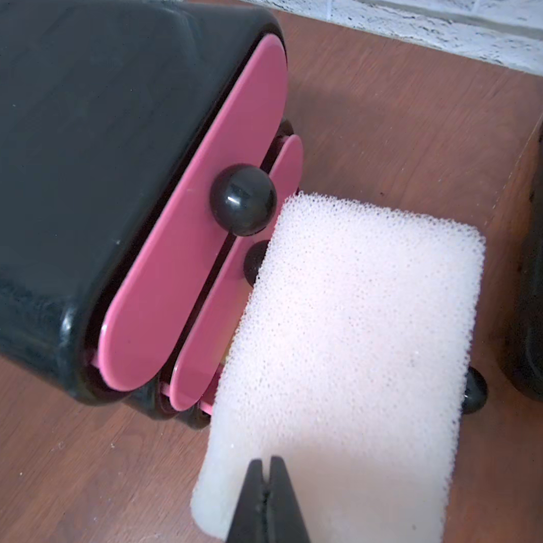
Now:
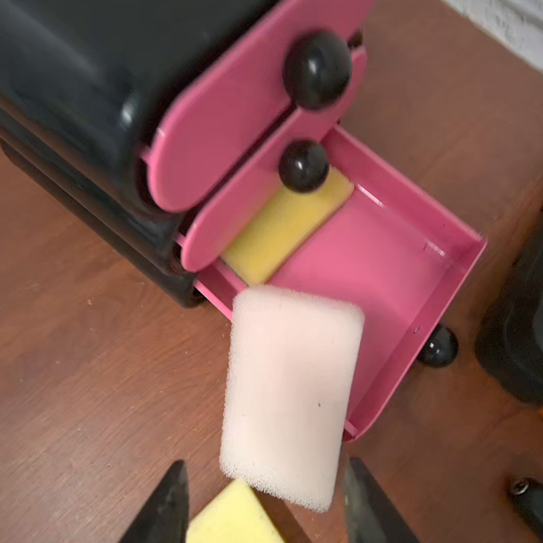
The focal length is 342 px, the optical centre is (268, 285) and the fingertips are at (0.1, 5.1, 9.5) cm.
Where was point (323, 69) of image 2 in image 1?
[246, 200]
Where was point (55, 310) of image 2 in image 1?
[82, 464]
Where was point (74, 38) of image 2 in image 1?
[2, 271]
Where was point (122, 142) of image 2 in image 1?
[69, 357]
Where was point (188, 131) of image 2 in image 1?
[130, 315]
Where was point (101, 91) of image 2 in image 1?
[39, 316]
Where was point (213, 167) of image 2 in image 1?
[171, 322]
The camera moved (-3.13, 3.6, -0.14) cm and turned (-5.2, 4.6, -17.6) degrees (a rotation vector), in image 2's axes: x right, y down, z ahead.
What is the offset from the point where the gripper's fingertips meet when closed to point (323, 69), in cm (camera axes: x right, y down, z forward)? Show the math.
Match in image 1: (246, 200)
Lens distortion: small, but non-square pixels can throw off triangulation
Depth ≈ 14.7 cm
Right of the camera ≈ 2.4 cm
Down from the camera ≈ -8.6 cm
Offset = (right, down, depth) − fingertips = (2.4, -8.6, 14.7) − (0.1, 5.1, 9.5) = (2.3, -13.7, 5.2) cm
Would the fingertips close on that exact spot? no
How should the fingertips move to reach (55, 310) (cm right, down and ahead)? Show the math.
Match in image 1: (82, 464)
Lens distortion: small, but non-square pixels can throw off triangulation
Depth ≈ 26.6 cm
Right of the camera = (x − centre x) × depth ÷ focal length = (55 − 268) × 26.6 ÷ 342 = -16.6 cm
Down from the camera = (y − centre y) × depth ÷ focal length = (310 − 285) × 26.6 ÷ 342 = 1.9 cm
Offset = (right, down, depth) − fingertips = (-16.6, 1.9, 26.6) − (0.1, 5.1, 9.5) = (-16.7, -3.2, 17.1) cm
Would the fingertips close on that exact spot? no
